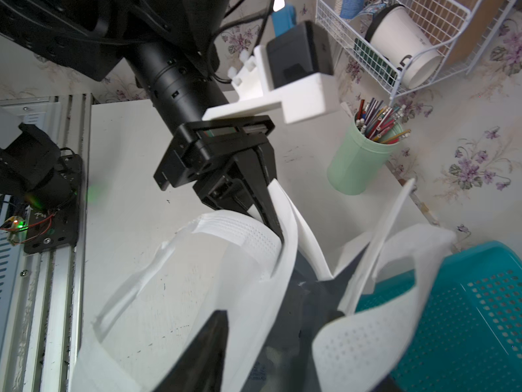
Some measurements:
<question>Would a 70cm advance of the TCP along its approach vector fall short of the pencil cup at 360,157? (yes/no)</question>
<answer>no</answer>
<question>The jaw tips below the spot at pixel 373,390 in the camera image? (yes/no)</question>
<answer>No.</answer>
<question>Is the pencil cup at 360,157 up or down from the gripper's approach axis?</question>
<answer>The gripper should go down.</answer>
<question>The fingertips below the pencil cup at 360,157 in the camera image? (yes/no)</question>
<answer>Yes.</answer>
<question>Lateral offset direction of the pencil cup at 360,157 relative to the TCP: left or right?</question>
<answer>For the pencil cup at 360,157, it's right.</answer>
